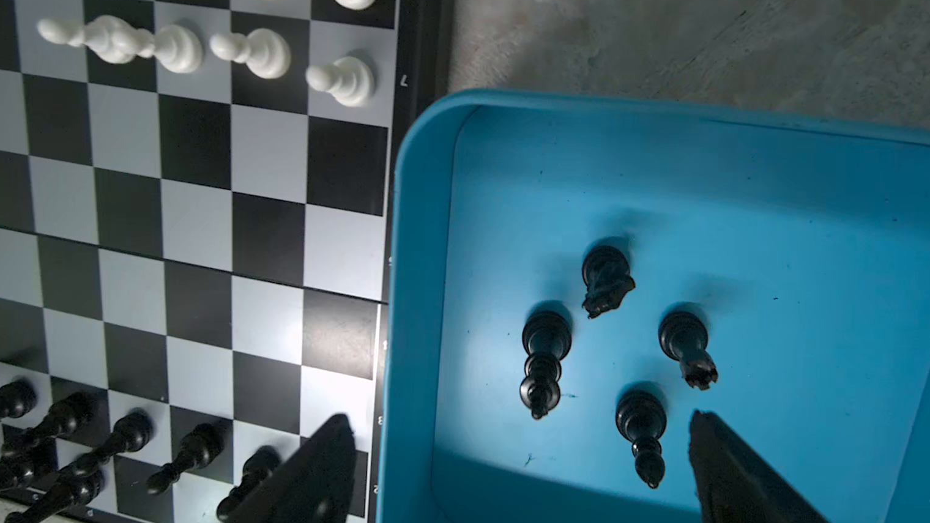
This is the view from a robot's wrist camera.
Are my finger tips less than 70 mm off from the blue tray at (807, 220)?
Nope.
